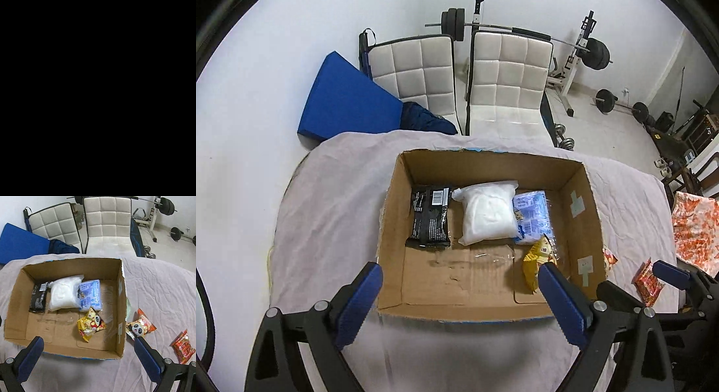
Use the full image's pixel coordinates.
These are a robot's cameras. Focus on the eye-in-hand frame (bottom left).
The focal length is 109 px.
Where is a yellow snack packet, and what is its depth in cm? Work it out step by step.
Location: (91, 325)
Endpoints: (79, 331), (99, 316)
Apparent size = sqrt((99 - 79)**2 + (331 - 316)**2) = 25 px
Actual size ~ 7.2 cm
Depth = focal length * actual size / apparent size = 109 * 7.2 / 25 = 31.4 cm
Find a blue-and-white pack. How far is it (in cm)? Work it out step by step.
Location: (91, 294)
Endpoints: (78, 296), (100, 294)
Apparent size = sqrt((100 - 78)**2 + (296 - 294)**2) = 22 px
Actual size ~ 6.9 cm
Depth = focal length * actual size / apparent size = 109 * 6.9 / 22 = 34.2 cm
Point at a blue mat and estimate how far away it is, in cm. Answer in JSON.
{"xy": [18, 244], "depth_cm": 52.1}
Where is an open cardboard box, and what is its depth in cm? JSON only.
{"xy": [15, 299], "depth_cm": 29.9}
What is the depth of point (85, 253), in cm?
83.1
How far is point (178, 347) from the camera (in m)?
0.255
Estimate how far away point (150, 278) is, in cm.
35.5
